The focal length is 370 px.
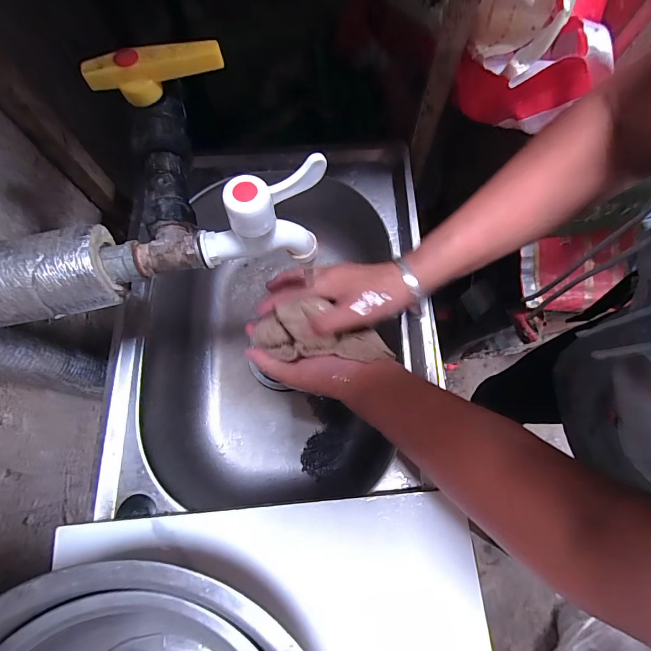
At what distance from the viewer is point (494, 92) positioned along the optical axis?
14.78 inches

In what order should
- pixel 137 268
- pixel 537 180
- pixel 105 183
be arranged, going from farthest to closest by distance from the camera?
1. pixel 105 183
2. pixel 537 180
3. pixel 137 268

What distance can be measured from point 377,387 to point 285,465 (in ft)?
0.765

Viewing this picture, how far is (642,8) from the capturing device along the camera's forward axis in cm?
30.4

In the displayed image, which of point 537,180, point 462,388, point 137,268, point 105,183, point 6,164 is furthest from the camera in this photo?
point 462,388

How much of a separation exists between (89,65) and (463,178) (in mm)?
565

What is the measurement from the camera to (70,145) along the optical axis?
1.424ft

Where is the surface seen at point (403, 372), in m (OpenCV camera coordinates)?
(0.070, 0.042, 0.330)

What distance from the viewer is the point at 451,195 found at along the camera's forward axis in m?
0.665

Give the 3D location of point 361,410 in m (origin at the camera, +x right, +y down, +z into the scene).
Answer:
(0.031, 0.074, 0.319)

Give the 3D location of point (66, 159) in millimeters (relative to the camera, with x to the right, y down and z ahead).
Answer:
(-315, -201, 445)

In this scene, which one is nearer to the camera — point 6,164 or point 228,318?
point 6,164

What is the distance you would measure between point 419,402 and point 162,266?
21.9 centimetres

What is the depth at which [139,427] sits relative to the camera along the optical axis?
0.391m

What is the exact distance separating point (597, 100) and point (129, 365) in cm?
48.3

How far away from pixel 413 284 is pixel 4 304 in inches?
11.86

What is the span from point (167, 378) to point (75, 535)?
192mm

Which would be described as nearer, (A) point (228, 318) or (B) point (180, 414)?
(B) point (180, 414)

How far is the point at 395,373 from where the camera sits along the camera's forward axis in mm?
328

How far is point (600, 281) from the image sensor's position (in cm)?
59.9

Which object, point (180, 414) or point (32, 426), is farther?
point (180, 414)

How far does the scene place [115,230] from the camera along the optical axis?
0.567 m

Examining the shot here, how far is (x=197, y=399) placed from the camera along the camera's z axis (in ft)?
1.669
